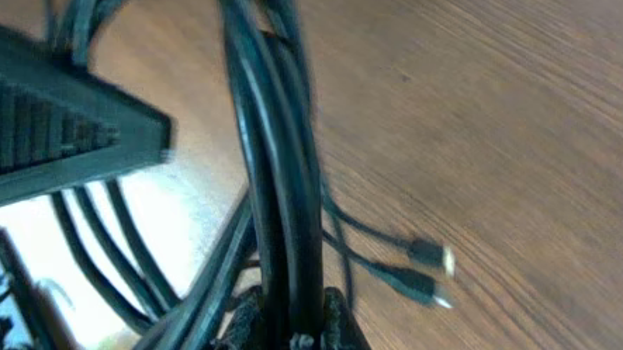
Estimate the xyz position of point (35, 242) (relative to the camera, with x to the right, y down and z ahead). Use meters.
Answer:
(-0.323, 0.079, 0.525)

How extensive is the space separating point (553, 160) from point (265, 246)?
0.333 meters

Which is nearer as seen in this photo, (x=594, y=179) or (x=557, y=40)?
(x=594, y=179)

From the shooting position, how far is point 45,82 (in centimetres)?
13.5

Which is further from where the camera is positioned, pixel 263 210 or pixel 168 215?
pixel 168 215

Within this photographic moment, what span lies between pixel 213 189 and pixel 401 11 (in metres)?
0.250

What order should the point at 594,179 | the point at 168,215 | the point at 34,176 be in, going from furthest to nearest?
the point at 168,215 > the point at 594,179 > the point at 34,176

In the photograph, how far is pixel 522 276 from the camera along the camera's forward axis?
33.8 cm

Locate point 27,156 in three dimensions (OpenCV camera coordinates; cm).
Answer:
(-8.9, -0.6, 13.9)

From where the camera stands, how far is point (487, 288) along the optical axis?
34.4 centimetres

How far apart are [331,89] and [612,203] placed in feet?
0.799

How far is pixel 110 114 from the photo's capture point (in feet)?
0.466

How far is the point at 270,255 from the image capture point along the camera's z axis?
77 mm

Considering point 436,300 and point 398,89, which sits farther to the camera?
point 398,89

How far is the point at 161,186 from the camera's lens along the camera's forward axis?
18.84 inches

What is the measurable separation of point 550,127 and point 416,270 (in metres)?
0.152

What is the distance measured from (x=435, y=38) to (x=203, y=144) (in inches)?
9.84

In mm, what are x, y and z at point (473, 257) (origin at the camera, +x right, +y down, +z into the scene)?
(122, 63, 353)

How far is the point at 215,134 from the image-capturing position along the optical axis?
46.9 centimetres

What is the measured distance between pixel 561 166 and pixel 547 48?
0.328 feet

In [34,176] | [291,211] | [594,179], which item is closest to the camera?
[291,211]

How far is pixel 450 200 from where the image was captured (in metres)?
0.369

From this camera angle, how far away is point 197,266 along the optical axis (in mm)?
438
